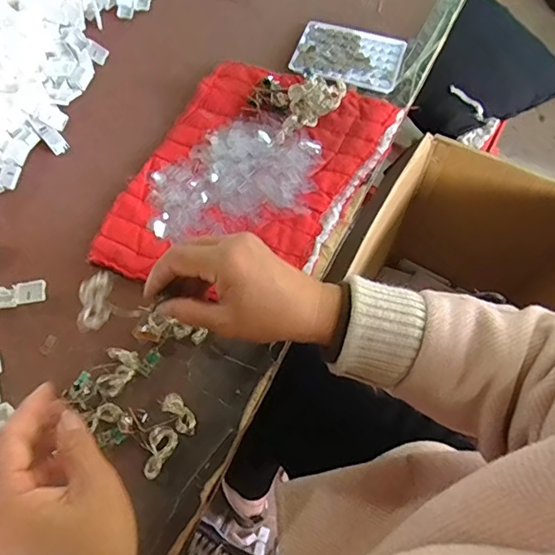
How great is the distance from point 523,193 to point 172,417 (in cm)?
72.8

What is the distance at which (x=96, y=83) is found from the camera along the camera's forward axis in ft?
1.93

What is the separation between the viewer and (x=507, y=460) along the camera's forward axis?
0.797 ft

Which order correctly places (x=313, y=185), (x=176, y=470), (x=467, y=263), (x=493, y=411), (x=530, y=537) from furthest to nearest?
(x=467, y=263)
(x=313, y=185)
(x=176, y=470)
(x=493, y=411)
(x=530, y=537)

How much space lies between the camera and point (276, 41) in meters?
0.63

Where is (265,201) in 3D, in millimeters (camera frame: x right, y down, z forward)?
(-12, -78, 501)

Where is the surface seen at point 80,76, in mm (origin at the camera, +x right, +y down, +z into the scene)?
(-235, -240, 580)

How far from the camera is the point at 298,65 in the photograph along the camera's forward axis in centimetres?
59.6

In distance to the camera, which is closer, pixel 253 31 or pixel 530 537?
pixel 530 537

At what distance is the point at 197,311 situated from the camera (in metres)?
0.35

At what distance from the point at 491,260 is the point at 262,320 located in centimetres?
84.8

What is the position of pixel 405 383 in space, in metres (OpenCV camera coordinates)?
(0.096, 0.080, 0.365)

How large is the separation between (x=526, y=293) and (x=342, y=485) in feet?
2.58

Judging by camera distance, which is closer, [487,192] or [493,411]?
[493,411]

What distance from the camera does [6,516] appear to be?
24.2cm

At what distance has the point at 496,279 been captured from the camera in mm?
1072

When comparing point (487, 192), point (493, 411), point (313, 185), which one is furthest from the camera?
point (487, 192)

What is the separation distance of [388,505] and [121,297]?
0.31 m

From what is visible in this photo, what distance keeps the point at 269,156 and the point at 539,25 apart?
6.291 feet

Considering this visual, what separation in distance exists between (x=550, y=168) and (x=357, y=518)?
1471 mm

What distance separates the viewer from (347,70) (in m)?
0.59

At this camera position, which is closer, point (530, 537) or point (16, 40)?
point (530, 537)

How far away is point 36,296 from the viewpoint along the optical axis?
0.45m
